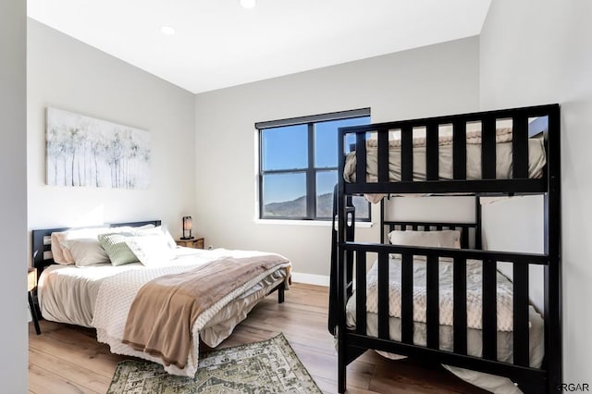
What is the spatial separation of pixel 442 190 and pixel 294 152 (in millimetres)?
2725

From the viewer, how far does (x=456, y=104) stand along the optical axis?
10.1 feet

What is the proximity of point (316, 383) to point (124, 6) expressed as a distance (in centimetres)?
327

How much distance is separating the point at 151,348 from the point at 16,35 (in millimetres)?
1694

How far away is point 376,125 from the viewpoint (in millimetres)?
1567

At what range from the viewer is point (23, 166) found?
931 mm

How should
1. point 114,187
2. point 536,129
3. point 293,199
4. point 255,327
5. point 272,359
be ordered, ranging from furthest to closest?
point 293,199
point 114,187
point 255,327
point 272,359
point 536,129

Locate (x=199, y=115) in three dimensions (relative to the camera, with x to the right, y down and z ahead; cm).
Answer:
(-150, -127, 448)

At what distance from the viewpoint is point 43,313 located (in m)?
2.48

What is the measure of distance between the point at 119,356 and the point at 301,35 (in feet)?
10.5

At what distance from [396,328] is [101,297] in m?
2.02

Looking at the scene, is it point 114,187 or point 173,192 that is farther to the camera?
point 173,192

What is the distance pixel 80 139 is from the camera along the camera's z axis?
117 inches

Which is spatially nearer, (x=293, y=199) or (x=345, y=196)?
(x=345, y=196)

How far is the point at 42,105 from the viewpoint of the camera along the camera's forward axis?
268 cm

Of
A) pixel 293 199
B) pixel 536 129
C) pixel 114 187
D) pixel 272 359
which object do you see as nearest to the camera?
pixel 536 129

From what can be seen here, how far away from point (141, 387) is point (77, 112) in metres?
2.71

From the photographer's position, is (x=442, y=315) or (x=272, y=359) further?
(x=272, y=359)

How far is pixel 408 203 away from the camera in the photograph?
3234mm

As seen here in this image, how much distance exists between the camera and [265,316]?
2.73m

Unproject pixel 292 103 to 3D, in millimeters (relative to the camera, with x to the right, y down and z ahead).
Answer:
(-43, -1242, 3824)

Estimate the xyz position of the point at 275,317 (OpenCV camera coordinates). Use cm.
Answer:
(-20, 113, 271)

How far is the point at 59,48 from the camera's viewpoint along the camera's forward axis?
2.82 metres
